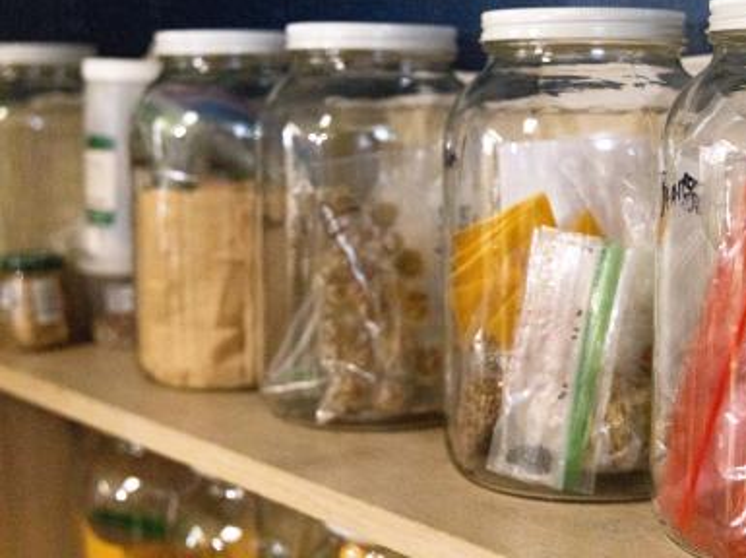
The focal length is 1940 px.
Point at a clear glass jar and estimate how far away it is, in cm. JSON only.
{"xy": [559, 248], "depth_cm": 102.7}
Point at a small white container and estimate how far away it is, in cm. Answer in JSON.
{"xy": [109, 159], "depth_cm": 135.9}
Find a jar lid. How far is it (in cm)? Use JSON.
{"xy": [582, 24], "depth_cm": 102.9}
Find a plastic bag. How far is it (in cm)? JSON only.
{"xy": [363, 291], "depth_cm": 116.8}
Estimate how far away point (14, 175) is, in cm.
141.9
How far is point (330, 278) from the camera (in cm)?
117.6
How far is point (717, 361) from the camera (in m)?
0.935
